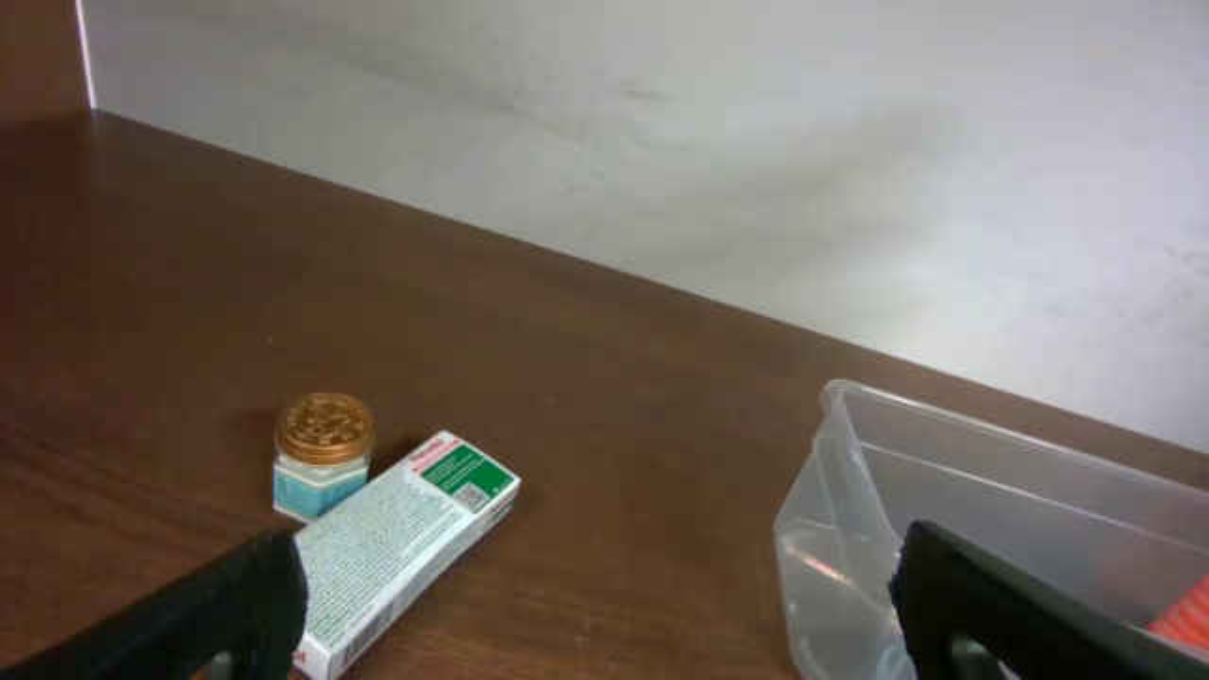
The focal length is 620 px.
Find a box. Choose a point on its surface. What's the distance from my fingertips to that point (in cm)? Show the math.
Where the fingertips would meet: at (600, 559), depth ≈ 9.5 cm
Box: at (380, 546), depth ≈ 24.8 cm
Ahead = object depth - fingertip depth = 24.8 - 9.5 = 15.3 cm
Right of the fingertips ≈ -9.1 cm
Down from the fingertips ≈ 4.9 cm
Straight-line distance = sqrt(ahead^2 + right^2 + down^2) = sqrt(15.3^2 + (-9.1)^2 + 4.9^2) = 18.5 cm
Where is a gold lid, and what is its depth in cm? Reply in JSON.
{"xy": [325, 422], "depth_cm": 26.7}
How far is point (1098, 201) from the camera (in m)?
0.560
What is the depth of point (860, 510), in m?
0.252
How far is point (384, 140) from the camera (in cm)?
60.6
